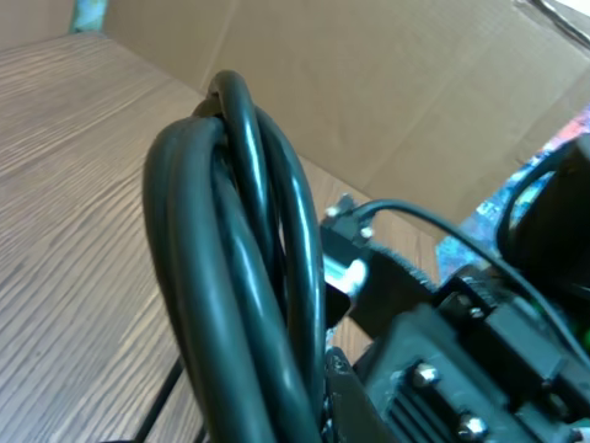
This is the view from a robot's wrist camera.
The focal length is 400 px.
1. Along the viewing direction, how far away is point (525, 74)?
approximately 24.8 in
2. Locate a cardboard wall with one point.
(412, 86)
